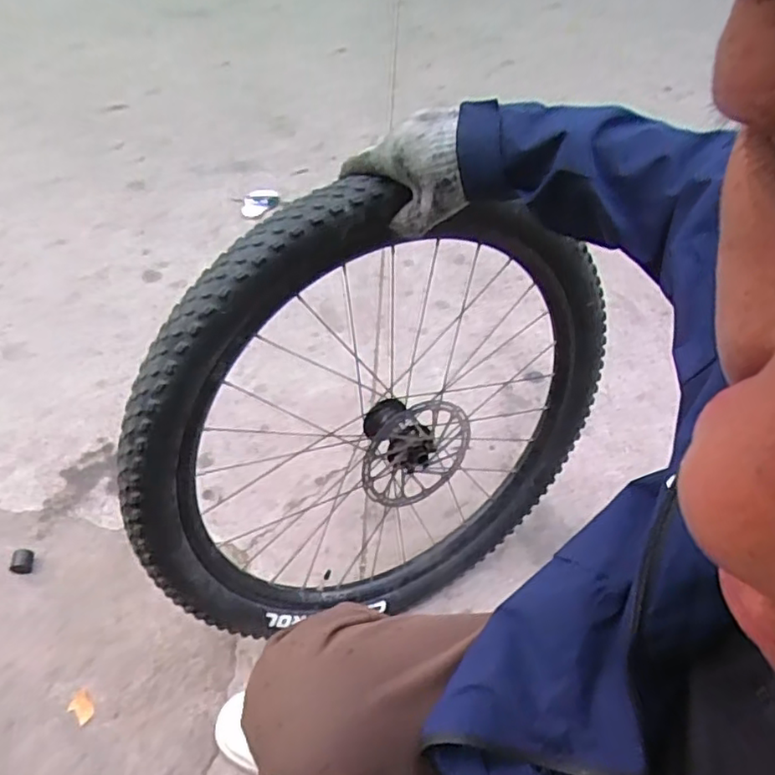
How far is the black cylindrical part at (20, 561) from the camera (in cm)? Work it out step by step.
Edge pixels: (21, 548), (21, 574)
Actual size ≈ 4.2 cm
Apparent size = 574 − 548 = 26 px
Focal length ≈ 620 px
Distance from the camera = focal length × actual size / apparent size = 620 × 4.2 / 26 = 100.2 cm
